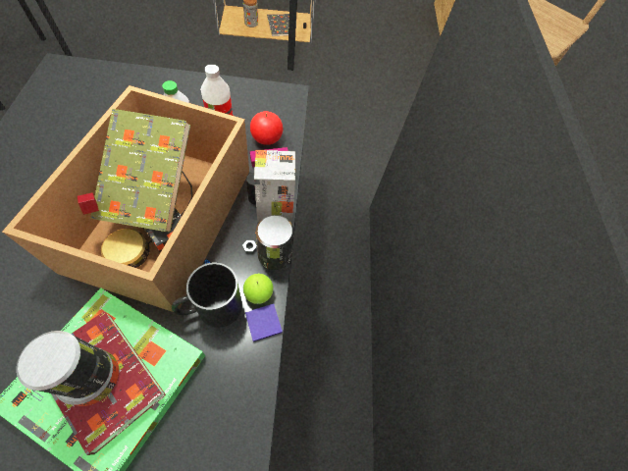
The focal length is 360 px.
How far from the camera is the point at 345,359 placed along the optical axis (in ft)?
4.248

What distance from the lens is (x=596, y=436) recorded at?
363mm

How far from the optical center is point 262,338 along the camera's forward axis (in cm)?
69.8

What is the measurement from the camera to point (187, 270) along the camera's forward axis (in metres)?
0.698

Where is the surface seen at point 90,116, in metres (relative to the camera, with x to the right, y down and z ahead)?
(-0.579, -0.309, 0.938)

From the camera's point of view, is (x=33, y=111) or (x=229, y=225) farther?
(x=33, y=111)

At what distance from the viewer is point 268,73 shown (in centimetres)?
201.0

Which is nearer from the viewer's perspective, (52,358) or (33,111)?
(52,358)

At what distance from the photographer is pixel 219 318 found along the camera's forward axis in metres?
0.658

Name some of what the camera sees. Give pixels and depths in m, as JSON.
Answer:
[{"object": "mug", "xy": [211, 293], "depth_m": 0.734}, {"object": "can", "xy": [63, 365], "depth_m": 0.461}, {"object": "box", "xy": [275, 183], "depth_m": 0.658}, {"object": "tile", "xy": [263, 322], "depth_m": 0.711}]

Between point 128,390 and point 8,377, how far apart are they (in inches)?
9.38

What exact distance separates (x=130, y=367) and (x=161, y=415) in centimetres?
9.8

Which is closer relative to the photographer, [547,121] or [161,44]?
[547,121]

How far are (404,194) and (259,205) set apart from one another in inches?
21.72

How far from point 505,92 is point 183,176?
0.694 metres

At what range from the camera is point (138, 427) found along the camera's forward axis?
583 millimetres

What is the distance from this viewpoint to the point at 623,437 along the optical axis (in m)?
0.335

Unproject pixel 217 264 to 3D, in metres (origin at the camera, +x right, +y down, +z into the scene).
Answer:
(-0.174, 0.052, 0.650)
